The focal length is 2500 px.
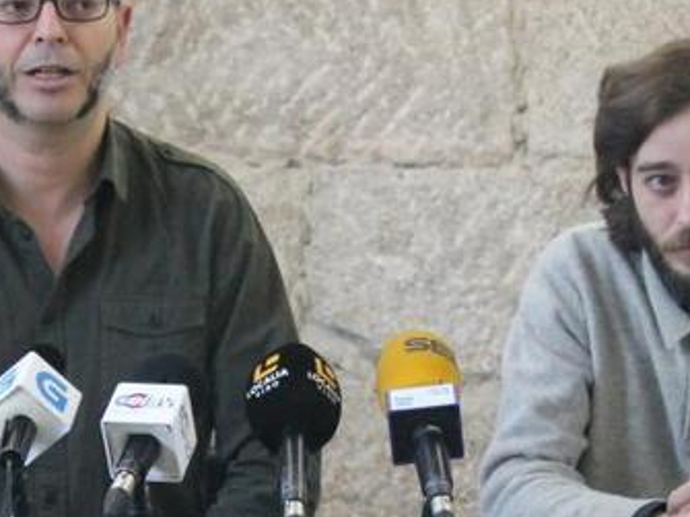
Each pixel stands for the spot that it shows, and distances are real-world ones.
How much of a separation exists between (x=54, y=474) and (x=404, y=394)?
41.9 inches

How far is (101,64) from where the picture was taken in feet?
11.1

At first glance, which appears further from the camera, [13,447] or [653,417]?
[653,417]

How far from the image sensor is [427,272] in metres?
5.04

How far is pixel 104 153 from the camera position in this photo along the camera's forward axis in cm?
343

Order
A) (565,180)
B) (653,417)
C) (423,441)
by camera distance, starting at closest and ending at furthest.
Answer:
1. (423,441)
2. (653,417)
3. (565,180)

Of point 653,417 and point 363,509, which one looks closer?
point 653,417

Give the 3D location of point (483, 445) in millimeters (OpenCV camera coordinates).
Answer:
(278, 378, 5046)

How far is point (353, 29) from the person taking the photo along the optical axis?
4.97 metres

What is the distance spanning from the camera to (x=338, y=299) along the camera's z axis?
5.04 m

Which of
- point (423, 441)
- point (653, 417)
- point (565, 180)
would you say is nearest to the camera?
point (423, 441)

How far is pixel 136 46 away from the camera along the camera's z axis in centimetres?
501

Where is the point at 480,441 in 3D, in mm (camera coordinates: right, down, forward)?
(274, 370, 5043)

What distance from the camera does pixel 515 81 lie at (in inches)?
196

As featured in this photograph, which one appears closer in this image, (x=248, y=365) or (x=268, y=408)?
(x=268, y=408)

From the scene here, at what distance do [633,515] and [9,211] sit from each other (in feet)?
3.54

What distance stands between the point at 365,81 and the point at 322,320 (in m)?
0.49

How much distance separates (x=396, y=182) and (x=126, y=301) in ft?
5.55

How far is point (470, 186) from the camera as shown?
5003mm

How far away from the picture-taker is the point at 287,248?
504cm

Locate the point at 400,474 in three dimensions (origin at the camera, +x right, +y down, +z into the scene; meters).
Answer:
(0.11, 0.44, 5.08)

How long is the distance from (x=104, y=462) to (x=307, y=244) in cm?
175

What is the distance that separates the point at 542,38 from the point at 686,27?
0.29 meters
